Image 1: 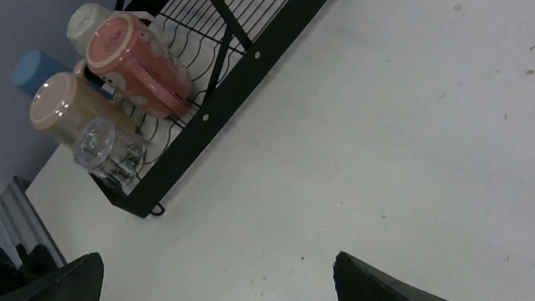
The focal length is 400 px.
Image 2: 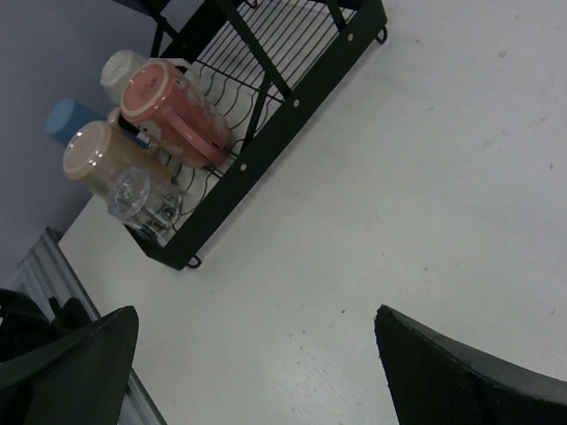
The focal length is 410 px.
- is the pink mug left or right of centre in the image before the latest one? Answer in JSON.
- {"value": "left"}
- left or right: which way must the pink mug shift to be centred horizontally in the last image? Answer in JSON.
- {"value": "right"}
